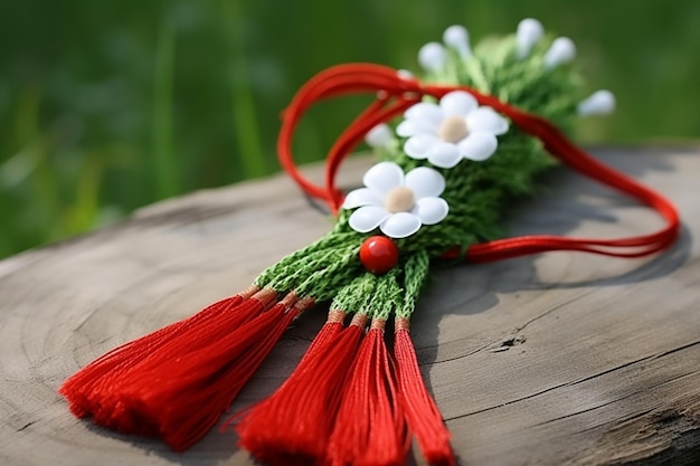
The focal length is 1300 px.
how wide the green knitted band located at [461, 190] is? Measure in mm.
34 mm

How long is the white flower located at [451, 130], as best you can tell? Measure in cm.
2.7 cm

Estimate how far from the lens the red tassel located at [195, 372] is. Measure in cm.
25.2 cm

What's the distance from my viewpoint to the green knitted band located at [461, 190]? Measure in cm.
30.9 cm

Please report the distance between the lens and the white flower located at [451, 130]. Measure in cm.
31.5 cm

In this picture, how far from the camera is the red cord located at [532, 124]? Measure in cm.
32.9 cm

